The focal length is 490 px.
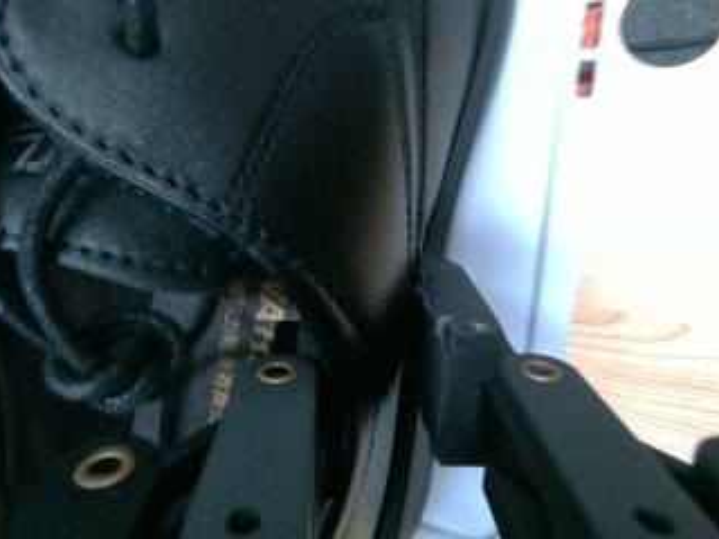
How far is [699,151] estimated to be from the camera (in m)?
0.264

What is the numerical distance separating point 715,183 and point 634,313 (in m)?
0.080

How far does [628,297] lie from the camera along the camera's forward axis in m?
0.284

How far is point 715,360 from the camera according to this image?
0.272 m

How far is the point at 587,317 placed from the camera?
293 millimetres

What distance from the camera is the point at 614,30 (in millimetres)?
273

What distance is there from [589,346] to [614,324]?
0.019m

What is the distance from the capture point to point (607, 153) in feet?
0.916

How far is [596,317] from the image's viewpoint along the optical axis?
291mm

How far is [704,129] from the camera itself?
262 mm

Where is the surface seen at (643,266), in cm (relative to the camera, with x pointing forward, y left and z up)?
(28.0, -16.0, 0.2)

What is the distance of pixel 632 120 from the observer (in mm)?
274

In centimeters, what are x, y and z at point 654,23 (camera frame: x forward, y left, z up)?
(26.6, -15.8, 13.2)

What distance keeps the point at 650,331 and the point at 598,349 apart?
0.029 m

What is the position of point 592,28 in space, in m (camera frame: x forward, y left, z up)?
(0.276, -0.130, 0.135)
